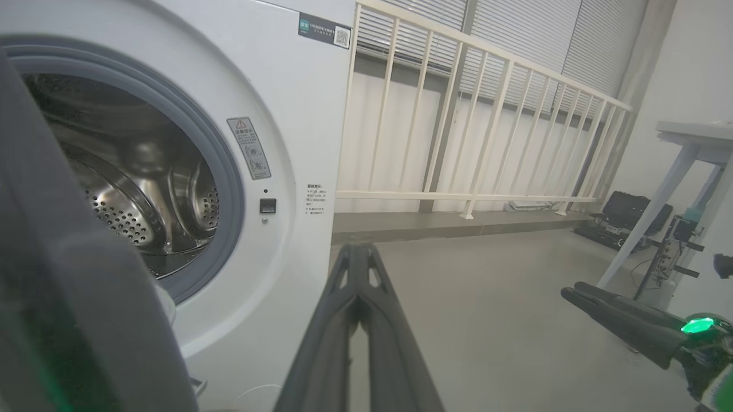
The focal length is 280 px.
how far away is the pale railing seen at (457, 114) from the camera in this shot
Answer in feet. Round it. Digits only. 5
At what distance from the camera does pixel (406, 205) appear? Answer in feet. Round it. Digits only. 6
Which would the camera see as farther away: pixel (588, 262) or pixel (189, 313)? pixel (588, 262)
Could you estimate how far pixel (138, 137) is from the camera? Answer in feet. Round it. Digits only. 2
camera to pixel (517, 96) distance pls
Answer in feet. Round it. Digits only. 5
